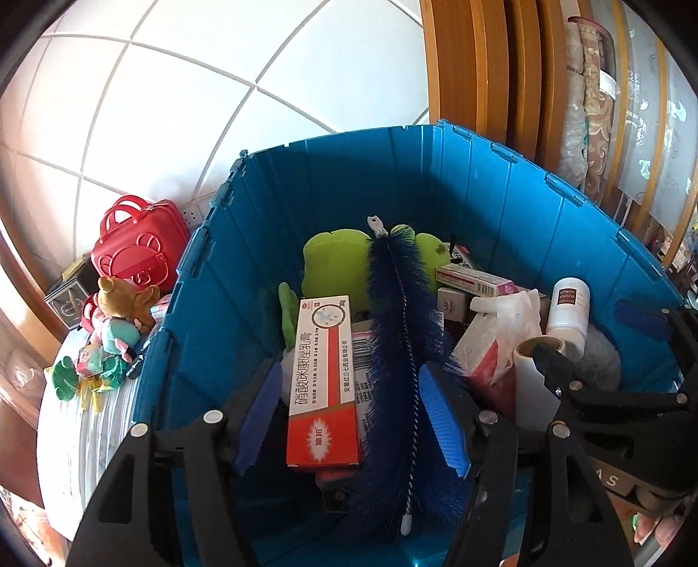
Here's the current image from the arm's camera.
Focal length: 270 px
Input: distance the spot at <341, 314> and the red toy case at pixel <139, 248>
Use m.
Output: 0.600
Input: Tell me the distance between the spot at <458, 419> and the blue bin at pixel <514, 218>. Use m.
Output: 0.335
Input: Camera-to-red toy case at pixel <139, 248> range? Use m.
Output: 0.503
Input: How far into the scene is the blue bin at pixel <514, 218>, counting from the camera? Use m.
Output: 0.305
